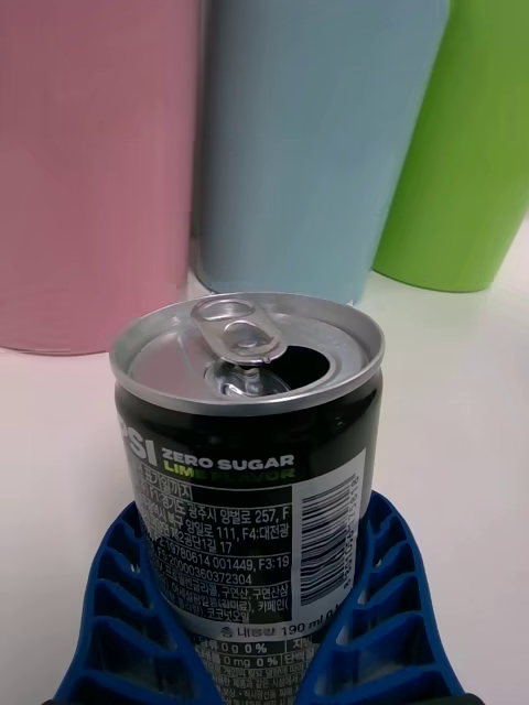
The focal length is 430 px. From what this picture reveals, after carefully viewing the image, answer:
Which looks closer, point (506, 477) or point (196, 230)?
point (506, 477)

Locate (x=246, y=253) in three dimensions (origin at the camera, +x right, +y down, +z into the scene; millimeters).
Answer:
(-12, -73, 312)

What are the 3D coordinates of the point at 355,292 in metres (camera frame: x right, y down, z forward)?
(0.075, -0.050, 0.349)

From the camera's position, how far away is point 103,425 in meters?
0.222

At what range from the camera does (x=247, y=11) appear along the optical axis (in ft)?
0.767

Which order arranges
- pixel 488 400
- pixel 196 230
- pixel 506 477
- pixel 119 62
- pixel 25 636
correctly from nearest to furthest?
1. pixel 25 636
2. pixel 119 62
3. pixel 506 477
4. pixel 488 400
5. pixel 196 230

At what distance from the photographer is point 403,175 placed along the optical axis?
1.202ft

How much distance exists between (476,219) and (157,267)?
27.3 cm

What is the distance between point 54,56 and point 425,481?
0.254m

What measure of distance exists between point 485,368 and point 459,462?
109 mm

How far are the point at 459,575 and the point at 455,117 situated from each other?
1.042 feet

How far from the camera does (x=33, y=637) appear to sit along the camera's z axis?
14.1 centimetres

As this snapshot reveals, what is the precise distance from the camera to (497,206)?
14.20 inches

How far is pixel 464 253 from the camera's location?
0.383m

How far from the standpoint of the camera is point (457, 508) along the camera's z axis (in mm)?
202

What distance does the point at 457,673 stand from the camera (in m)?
0.144

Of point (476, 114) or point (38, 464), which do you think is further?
point (476, 114)
